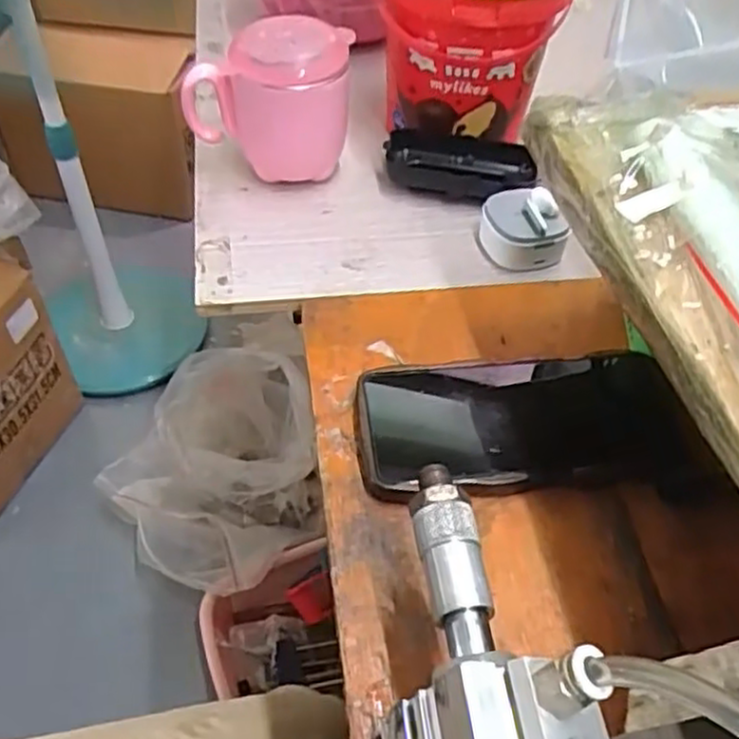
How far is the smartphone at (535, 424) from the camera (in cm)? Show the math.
Edge pixels: (357, 428), (692, 421)
True span parallel to the image plane ≈ 17.5 cm
Span in the image = √((692 − 357)² + (428 − 421)²) = 335 px
Focal length ≈ 730 px
Depth = focal length × true span / span in the image = 730 × 17.5 / 335 = 38.1 cm
